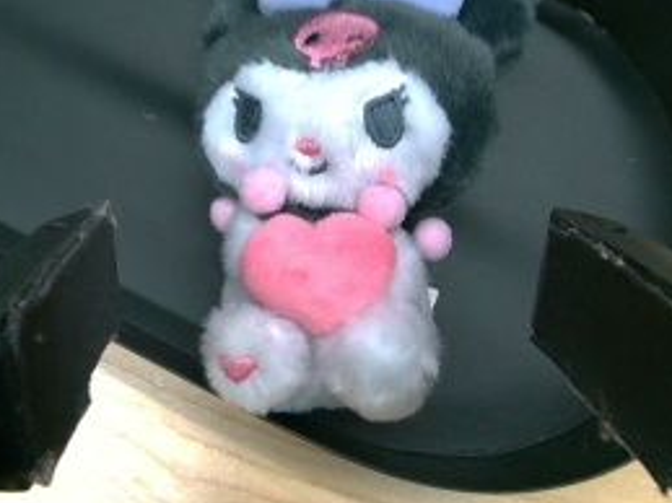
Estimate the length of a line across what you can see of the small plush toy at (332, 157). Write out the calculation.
Physical span: about 6.2 cm
Edge pixels: (202, 120), (456, 193)
Span in the image = sqrt((456 - 202)^2 + (193 - 120)^2) = 264 px
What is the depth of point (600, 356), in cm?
8.1
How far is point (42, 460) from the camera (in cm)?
7.0
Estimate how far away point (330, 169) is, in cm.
12.2
